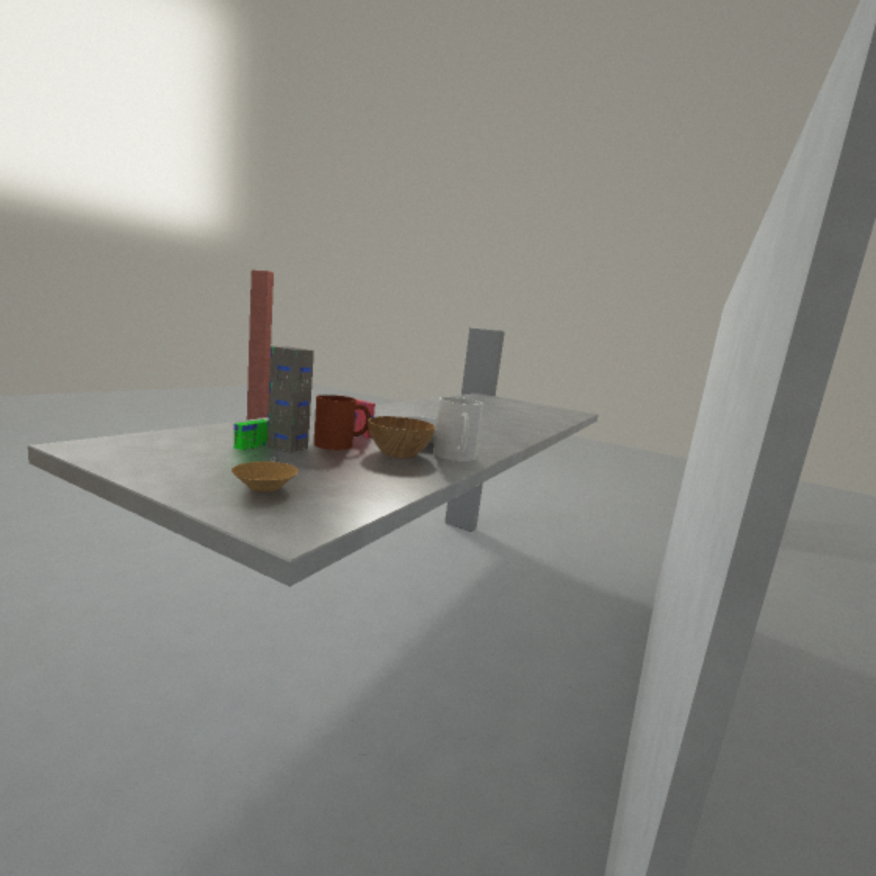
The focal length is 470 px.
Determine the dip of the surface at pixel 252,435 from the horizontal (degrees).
90 degrees
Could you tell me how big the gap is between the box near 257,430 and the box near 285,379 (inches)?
0.4 inches
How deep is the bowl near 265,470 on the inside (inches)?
0.7 inches
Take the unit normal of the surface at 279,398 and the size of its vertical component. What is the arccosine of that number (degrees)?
90 degrees
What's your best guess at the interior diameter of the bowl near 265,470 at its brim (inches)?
3.3 inches
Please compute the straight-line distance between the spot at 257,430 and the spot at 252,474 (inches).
7.6 inches
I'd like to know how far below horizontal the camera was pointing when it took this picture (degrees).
12 degrees
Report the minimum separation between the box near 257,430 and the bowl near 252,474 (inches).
5.9 inches
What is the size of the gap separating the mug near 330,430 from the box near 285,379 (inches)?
0.8 inches
